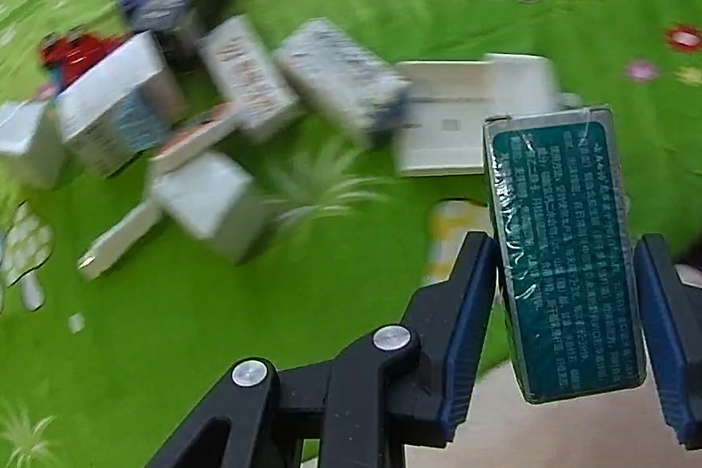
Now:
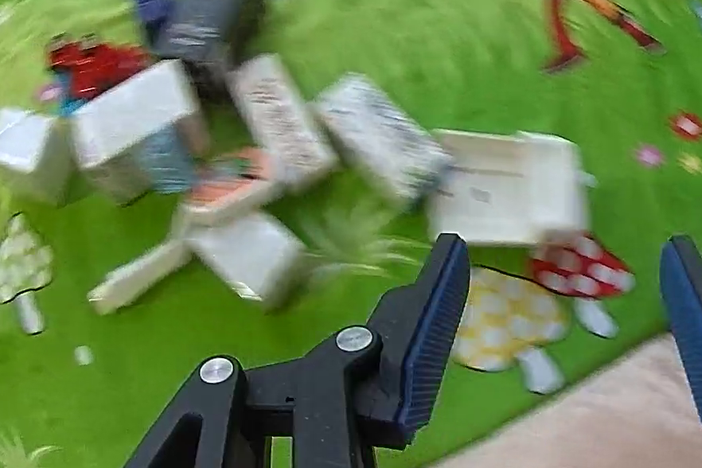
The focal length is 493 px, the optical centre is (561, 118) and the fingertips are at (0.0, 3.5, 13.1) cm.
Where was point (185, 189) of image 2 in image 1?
[153, 145]
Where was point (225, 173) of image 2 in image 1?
[191, 126]
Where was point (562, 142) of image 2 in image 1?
[535, 60]
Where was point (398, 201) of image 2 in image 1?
[358, 135]
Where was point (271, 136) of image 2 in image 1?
[236, 89]
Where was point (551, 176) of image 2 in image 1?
[525, 96]
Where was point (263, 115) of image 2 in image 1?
[230, 72]
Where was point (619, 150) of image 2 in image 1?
[606, 68]
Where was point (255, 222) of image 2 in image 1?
[209, 163]
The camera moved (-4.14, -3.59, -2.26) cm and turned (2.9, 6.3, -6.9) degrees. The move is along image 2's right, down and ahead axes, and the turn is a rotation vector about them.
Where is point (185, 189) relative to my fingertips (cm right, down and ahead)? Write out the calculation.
Same point in image 1: (153, 145)
Lens distortion: too large to triangulate
Depth ≈ 17.6 cm
Right of the camera ≈ -17.3 cm
Down from the camera ≈ 3.3 cm
Offset = (right, down, depth) − fingertips = (-17.3, 3.3, 17.6) − (0.0, 3.5, 13.1) = (-17.3, -0.2, 4.5) cm
Would the fingertips close on that exact spot? no
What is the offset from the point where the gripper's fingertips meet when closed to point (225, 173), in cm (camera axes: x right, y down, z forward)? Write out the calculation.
Same point in image 1: (191, 126)
Lens distortion: too large to triangulate
Depth ≈ 19.8 cm
Right of the camera ≈ -16.3 cm
Down from the camera ≈ 2.7 cm
Offset = (right, down, depth) − fingertips = (-16.3, 2.7, 19.8) − (0.0, 3.5, 13.1) = (-16.3, -0.8, 6.7) cm
Would the fingertips close on that exact spot? no
